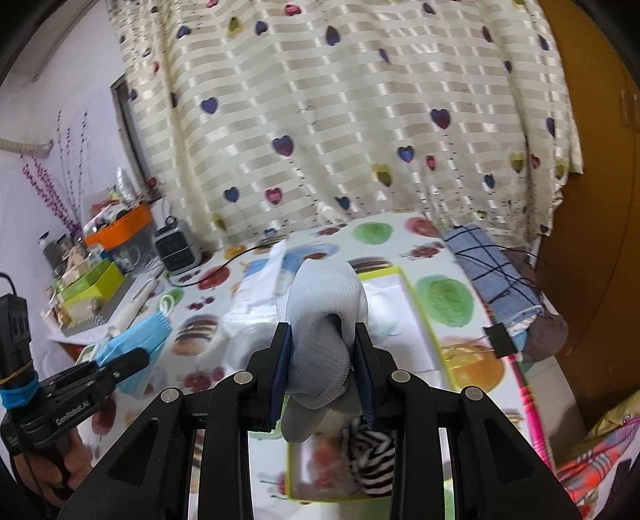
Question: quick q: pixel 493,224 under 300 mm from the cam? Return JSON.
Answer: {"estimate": false}

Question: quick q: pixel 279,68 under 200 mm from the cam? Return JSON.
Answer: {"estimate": false}

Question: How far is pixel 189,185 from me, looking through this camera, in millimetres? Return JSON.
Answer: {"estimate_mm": 635}

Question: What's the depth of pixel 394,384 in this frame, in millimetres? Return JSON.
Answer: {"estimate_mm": 74}

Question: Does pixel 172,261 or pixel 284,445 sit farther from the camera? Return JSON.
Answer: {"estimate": "pixel 172,261"}

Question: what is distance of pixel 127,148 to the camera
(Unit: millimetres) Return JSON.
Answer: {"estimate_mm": 628}

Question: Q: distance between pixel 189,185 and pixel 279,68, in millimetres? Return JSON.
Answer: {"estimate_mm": 421}

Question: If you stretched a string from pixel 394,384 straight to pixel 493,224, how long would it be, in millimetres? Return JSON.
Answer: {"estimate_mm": 842}

